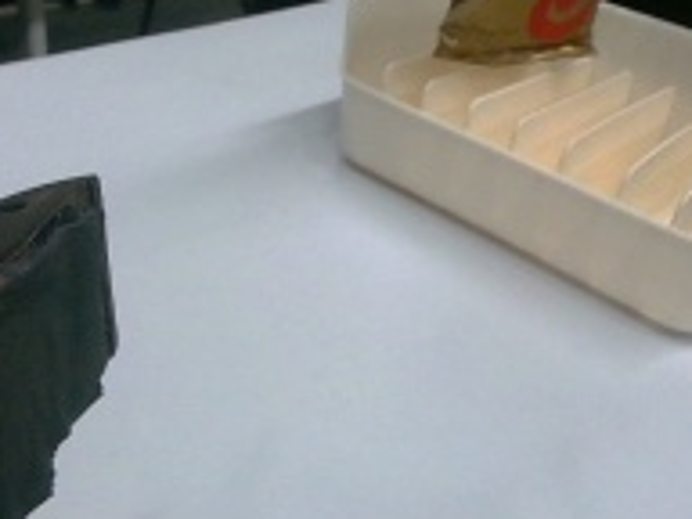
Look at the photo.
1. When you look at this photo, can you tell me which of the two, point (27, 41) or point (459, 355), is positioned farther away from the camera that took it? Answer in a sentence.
Point (27, 41) lies farther out.
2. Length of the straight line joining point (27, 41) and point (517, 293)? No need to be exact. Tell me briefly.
Approximately 67 in.
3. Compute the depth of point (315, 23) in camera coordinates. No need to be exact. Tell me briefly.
Around 24 in.
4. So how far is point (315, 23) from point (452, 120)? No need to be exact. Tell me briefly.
Roughly 10 in.
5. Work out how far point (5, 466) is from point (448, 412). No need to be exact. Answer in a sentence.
I get 9 in.
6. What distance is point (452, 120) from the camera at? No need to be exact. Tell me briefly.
15 in, roughly.
